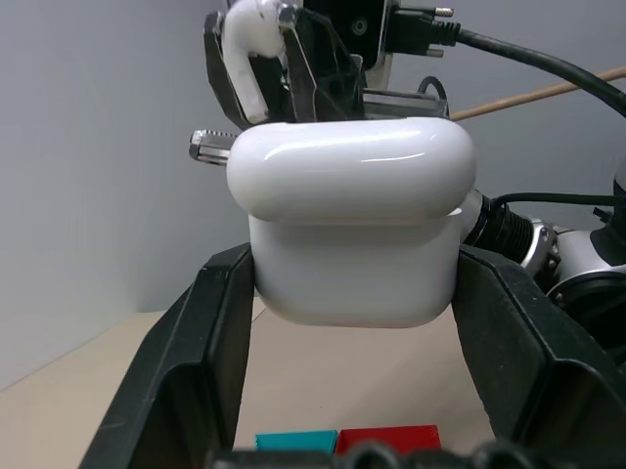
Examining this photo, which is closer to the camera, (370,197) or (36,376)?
(370,197)

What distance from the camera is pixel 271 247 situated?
90mm

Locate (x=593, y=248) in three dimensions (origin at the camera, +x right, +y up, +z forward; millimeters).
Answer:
(201, -9, 272)

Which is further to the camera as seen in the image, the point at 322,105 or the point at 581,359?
the point at 322,105

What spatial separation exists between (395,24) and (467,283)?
0.465 feet

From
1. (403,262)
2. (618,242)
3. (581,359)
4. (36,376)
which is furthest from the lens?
(36,376)

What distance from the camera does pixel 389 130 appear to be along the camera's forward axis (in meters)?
0.072

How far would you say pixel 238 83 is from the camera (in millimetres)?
114

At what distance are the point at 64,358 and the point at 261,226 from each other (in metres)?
0.807

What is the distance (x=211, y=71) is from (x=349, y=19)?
90mm

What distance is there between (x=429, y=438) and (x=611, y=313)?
15.0 cm

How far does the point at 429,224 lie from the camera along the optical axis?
3.26 inches

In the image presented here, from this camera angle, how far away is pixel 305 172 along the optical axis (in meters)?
0.072

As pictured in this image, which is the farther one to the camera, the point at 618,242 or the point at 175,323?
the point at 618,242

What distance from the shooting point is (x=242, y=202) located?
7.8cm

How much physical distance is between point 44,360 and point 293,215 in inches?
32.02

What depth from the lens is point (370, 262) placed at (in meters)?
0.088

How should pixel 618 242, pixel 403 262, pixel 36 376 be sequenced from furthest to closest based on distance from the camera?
pixel 36 376
pixel 618 242
pixel 403 262

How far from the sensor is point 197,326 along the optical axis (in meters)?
0.065

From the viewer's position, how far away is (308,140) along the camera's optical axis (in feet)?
0.242

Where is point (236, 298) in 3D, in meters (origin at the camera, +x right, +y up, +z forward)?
(-0.015, -0.013, 0.079)

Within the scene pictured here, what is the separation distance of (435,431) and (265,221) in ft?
0.867

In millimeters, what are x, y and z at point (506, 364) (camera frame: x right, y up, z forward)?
(34, -23, 68)
